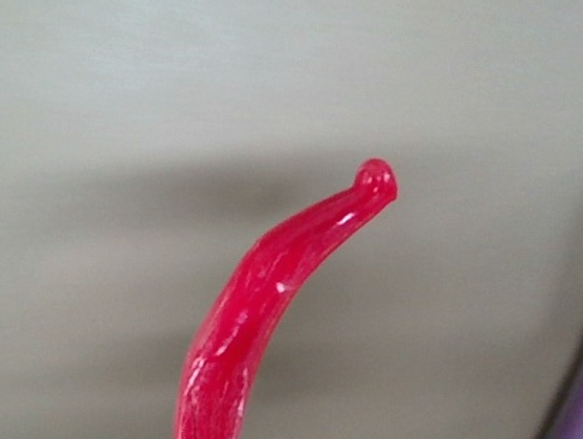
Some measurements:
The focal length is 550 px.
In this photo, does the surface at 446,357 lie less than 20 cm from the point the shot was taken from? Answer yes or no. no
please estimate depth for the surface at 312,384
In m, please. roughly 0.282 m
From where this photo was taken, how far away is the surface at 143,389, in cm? roughly 27.1 cm
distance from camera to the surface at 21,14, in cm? roughly 23.1 cm
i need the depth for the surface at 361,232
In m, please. roughly 0.270 m
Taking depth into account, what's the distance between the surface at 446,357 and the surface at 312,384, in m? roughly 0.071 m
